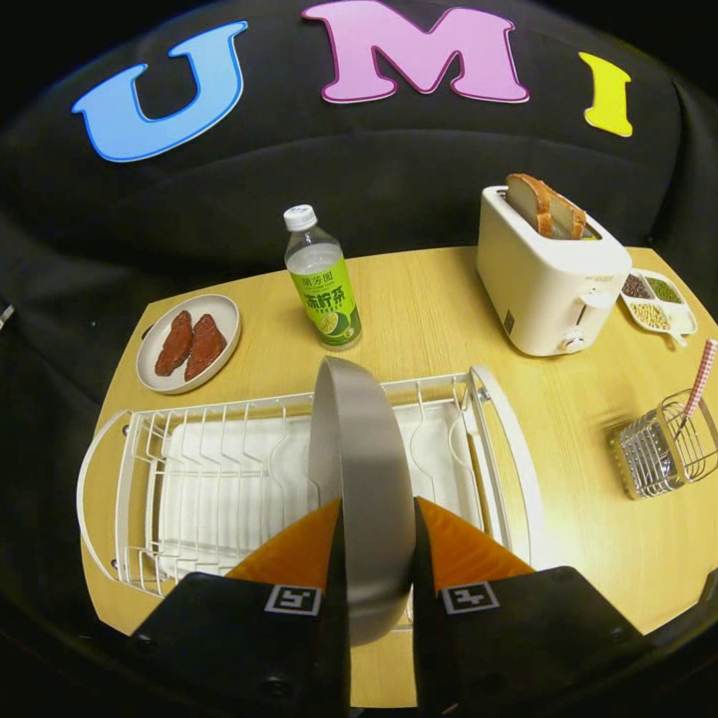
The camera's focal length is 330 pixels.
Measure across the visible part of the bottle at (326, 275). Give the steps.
Real size ~ 5.6 cm
Edge pixels: (295, 286), (346, 269)
Size in pixels = sqrt((346 - 295)**2 + (286 - 269)**2) = 54 px
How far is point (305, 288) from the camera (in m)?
0.33
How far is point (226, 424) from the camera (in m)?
0.37
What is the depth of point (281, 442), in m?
0.35
